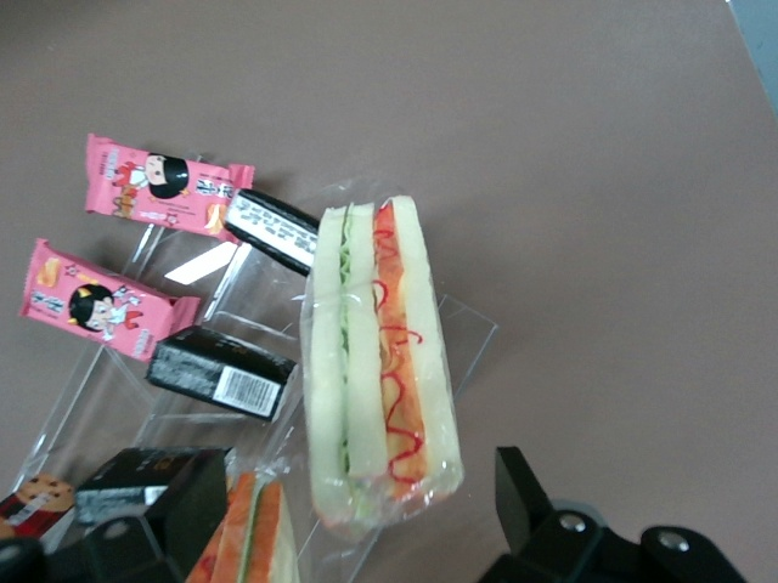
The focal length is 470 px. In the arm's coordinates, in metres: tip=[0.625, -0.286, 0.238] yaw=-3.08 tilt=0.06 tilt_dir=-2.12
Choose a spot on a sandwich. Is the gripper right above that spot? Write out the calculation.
Sandwich: pixel (381, 366)
Going straight down, the gripper lands at: (365, 450)
Offset right in the image ~ 0.005 m
Offset up in the image ~ 0.023 m
Image right, in the arm's axes = (cos(yaw), sin(yaw)) = (cos(-3.08), sin(-3.08)) = (-0.998, -0.062)
Image up, in the arm's axes = (-sin(yaw), cos(yaw)) = (0.062, -0.998)
Move = offset right * image right + offset up * image up = 0.005 * (-0.998, -0.062) + 0.023 * (0.062, -0.998) = (-0.004, -0.023) m
New position = tip + move = (0.625, -0.286) + (-0.004, -0.023) = (0.621, -0.309) m
Length of the move = sqrt((-0.004)**2 + (-0.023)**2) = 0.023 m
Lined up (within 0.02 m)? 0.023 >= 0.02, so no
